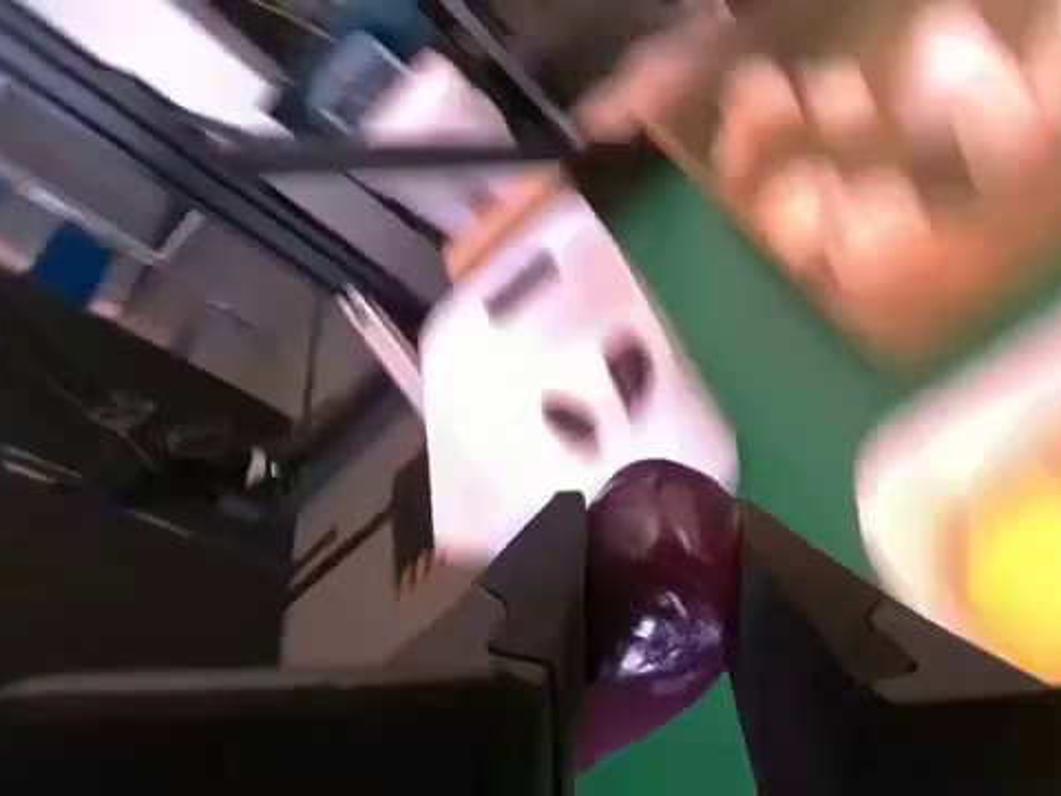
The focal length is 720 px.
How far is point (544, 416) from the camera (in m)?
0.359
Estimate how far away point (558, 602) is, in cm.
7.1
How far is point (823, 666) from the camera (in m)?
0.067
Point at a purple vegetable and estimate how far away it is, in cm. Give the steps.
Position in the image: (662, 578)
Edge pixels: (655, 728), (669, 463)
Span in the image = √((669 - 655)² + (728 - 463)²) = 265 px
True span ≈ 3.5 cm
Depth = focal length · true span / span in the image = 720 · 3.5 / 265 = 9.5 cm
